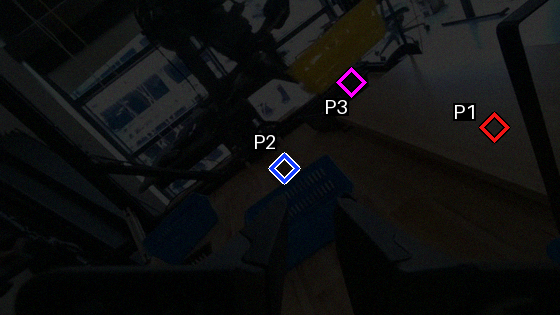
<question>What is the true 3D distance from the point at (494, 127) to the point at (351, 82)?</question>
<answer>0.437m.</answer>
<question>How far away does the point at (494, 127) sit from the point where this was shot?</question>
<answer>0.285m.</answer>
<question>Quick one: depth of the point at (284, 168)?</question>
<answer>0.610m.</answer>
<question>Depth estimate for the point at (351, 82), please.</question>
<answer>0.691m.</answer>
